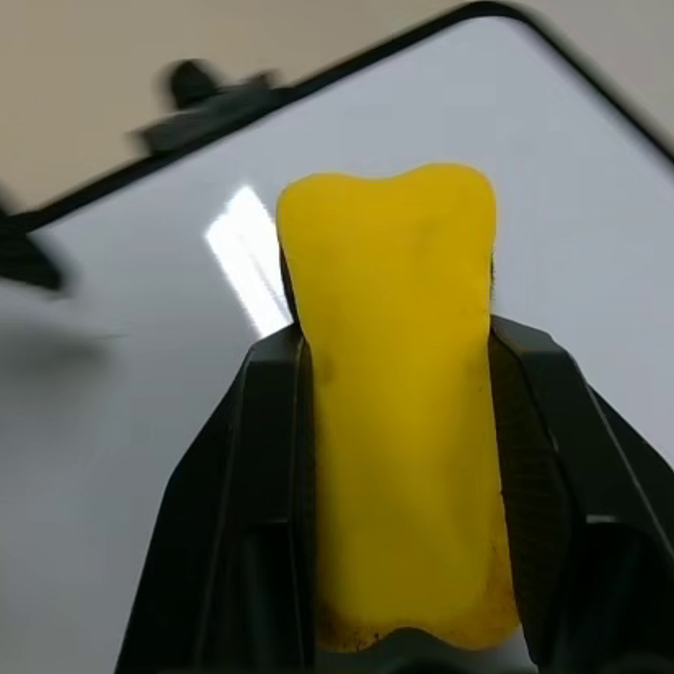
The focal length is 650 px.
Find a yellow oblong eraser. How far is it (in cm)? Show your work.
Position in the image: (389, 255)
Opposite edges: (384, 180), (408, 625)
Size in pixels = √((408 - 384)² + (625 - 180)²) = 446 px
Real size ≈ 6.2 cm
Distance = focal length × real size / size in pixels = 650 × 6.2 / 446 = 9.0 cm
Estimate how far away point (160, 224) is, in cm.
12.7
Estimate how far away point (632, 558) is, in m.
0.063
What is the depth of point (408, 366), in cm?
9.0
